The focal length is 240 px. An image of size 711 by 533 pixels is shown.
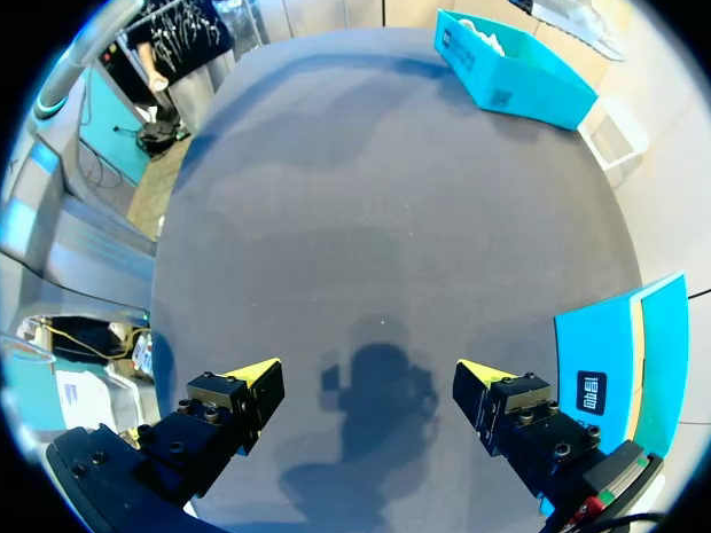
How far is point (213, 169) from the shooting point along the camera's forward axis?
37.7 centimetres

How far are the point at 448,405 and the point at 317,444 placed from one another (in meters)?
0.169

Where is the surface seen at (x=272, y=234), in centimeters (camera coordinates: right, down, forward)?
(-11.6, -4.5, 32.0)

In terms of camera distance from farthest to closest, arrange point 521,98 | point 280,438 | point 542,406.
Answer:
point 521,98
point 280,438
point 542,406

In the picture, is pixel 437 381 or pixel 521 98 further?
pixel 521 98

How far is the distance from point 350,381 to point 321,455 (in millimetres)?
113

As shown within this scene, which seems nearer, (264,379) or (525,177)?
(264,379)

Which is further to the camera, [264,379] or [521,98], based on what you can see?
[521,98]

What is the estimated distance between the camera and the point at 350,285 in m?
0.289

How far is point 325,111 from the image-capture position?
387 mm

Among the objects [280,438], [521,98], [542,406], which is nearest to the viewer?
[542,406]

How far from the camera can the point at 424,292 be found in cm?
27.8

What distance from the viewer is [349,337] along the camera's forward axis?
0.272m

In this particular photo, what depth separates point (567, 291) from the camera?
9.99 inches

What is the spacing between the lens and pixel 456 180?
0.318 meters

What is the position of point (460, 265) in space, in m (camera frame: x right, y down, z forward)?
(0.131, -0.002, 0.283)

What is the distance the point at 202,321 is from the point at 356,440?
0.265m

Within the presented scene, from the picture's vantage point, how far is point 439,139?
0.344 meters

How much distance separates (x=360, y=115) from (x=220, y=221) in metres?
0.301

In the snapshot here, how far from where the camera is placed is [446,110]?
0.366 m

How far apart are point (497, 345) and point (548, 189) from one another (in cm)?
28.7

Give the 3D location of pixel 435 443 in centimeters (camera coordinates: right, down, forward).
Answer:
(9.4, 21.4, 22.3)

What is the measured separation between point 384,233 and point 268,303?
0.173 meters
